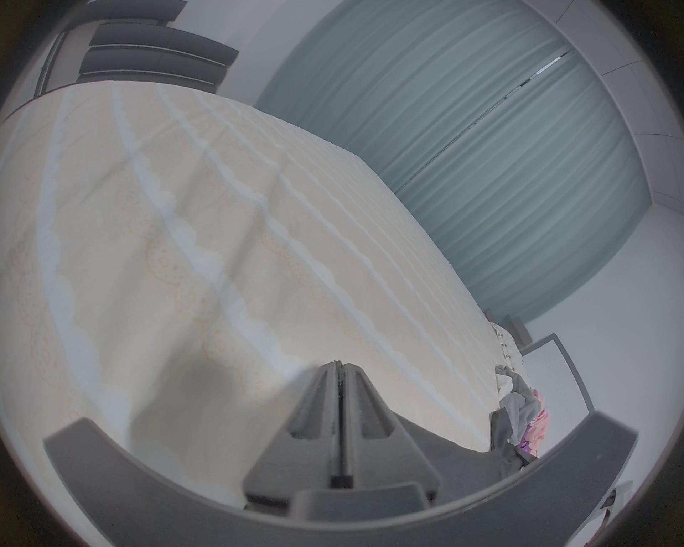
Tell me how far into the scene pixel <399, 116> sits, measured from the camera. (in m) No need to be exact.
1.05 m
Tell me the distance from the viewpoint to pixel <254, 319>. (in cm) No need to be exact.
10 cm
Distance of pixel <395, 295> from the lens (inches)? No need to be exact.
9 in
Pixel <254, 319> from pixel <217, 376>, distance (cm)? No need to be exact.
4 cm
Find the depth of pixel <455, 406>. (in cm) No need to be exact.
19 cm
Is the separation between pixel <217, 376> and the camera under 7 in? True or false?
true
